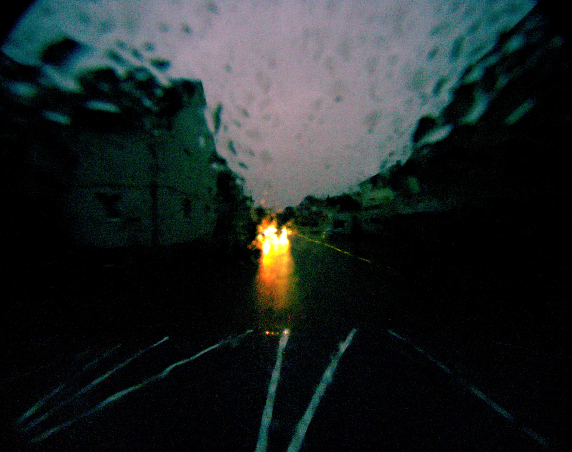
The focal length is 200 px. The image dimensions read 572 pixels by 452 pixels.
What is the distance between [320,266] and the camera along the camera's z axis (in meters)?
8.35

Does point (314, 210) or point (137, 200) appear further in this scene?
point (314, 210)

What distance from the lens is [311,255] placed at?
11.3 meters

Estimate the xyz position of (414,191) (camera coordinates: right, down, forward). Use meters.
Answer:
(8.76, -2.53, 13.77)

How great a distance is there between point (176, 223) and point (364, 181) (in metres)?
37.6

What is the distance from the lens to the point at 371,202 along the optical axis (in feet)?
127

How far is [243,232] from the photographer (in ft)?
34.5

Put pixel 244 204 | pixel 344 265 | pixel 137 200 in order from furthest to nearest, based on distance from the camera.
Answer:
pixel 244 204
pixel 137 200
pixel 344 265

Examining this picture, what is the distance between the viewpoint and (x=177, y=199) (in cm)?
1017

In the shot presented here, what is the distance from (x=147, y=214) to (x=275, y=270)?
6325 millimetres

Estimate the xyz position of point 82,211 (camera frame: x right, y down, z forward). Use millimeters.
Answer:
(-8953, -722, 8790)

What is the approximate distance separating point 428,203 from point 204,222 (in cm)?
1444

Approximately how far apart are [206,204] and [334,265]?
10200mm

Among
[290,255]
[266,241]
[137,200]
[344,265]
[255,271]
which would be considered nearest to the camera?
[255,271]

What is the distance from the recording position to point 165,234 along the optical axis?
9.09 m

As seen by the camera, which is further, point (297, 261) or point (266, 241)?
point (266, 241)

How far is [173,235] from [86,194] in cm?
385

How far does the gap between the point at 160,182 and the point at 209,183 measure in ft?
20.6

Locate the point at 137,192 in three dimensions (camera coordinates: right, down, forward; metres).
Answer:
(-6.65, -1.57, 8.90)

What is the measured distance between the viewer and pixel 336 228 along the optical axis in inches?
793

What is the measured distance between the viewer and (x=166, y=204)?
9.13 meters

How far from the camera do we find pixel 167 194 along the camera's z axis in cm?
926

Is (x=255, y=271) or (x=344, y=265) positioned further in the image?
(x=344, y=265)
